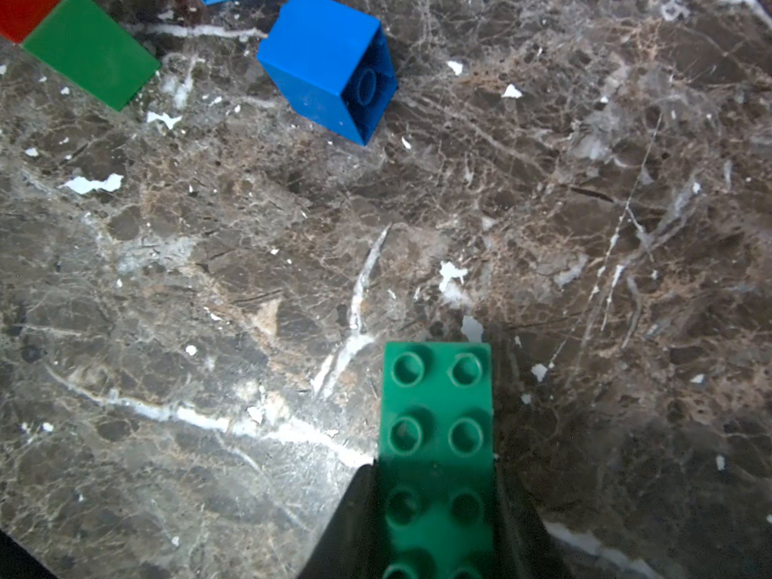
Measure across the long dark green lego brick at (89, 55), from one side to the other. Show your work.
Physical size ≈ 3.0 cm
Opposite edges: (69, 78), (117, 25)
Size in the image = √((117 - 69)² + (78 - 25)²) = 72 px
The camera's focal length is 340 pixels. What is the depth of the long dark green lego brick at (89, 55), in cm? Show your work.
Depth = focal length × physical size / size in the image = 340 × 3.0 / 72 = 14.2 cm
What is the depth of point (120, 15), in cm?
18.0
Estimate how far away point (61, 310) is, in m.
0.157
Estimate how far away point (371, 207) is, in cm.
14.9
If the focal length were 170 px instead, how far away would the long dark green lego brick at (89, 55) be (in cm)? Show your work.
Depth = focal length × physical size / size in the image = 170 × 3.0 / 72 = 7.1 cm
